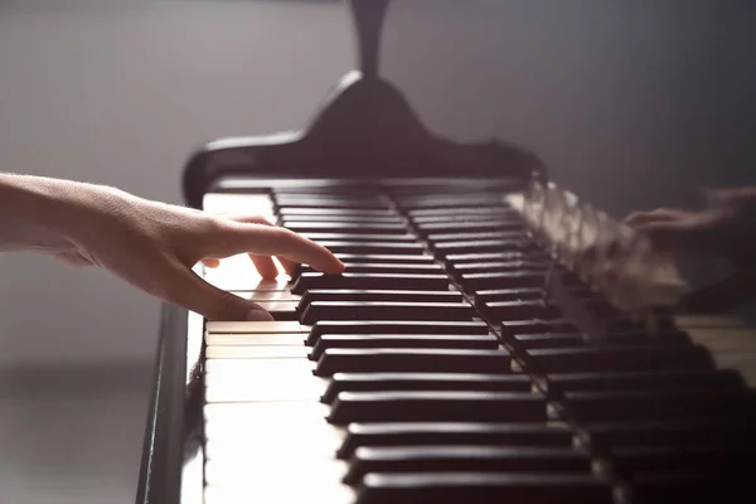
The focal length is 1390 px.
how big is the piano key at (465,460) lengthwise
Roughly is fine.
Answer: 4 inches
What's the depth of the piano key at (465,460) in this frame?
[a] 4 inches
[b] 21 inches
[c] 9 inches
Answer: b
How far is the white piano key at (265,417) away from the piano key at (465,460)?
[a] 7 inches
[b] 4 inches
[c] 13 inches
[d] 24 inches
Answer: b
